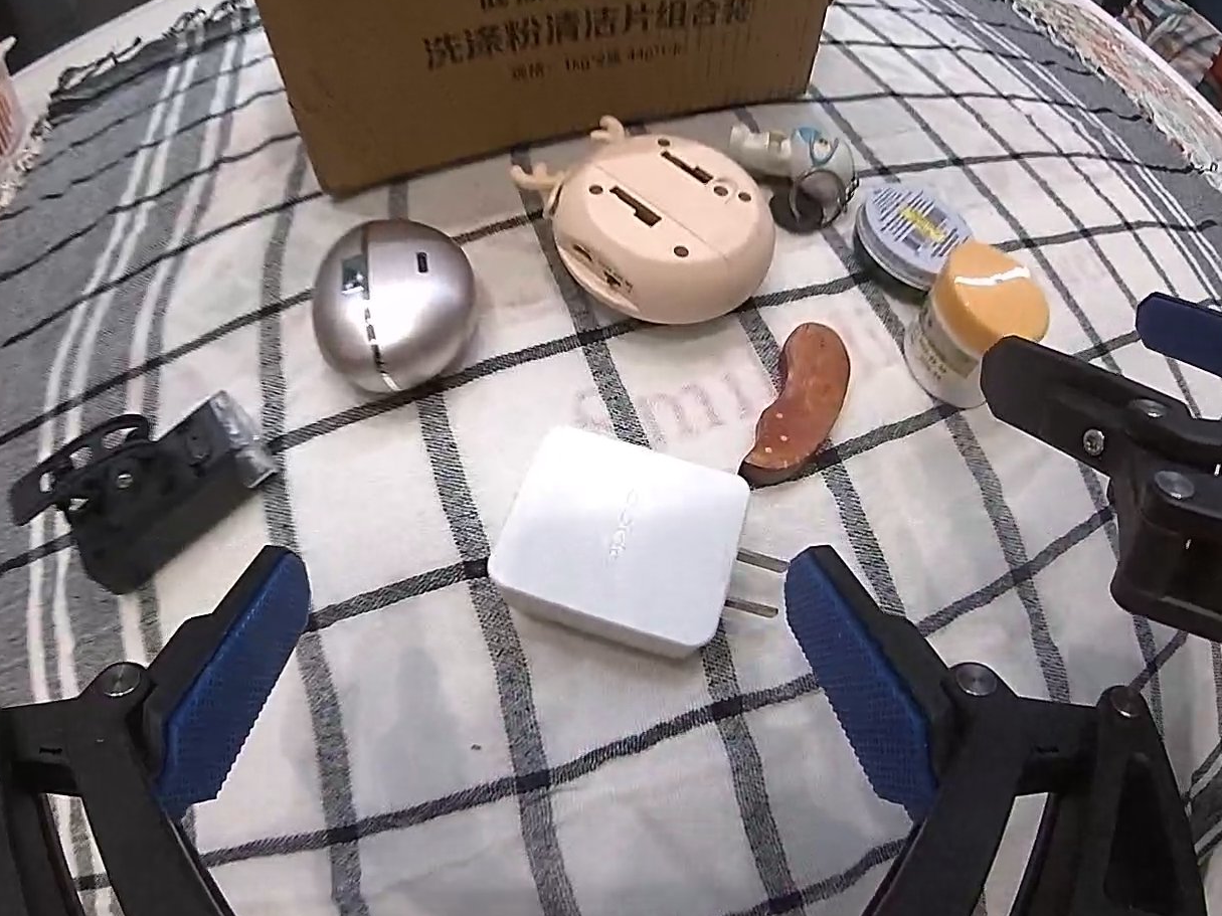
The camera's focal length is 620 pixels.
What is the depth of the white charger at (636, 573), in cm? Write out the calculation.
True size ≈ 4.5 cm
Edge pixels: (615, 640), (673, 457)
Size in pixels = √((673 - 615)² + (640 - 457)²) = 192 px
Distance from the camera = focal length · true size / size in pixels = 620 · 4.5 / 192 = 14.5 cm
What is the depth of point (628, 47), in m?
0.215
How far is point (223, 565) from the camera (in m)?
0.158
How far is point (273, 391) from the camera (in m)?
0.190
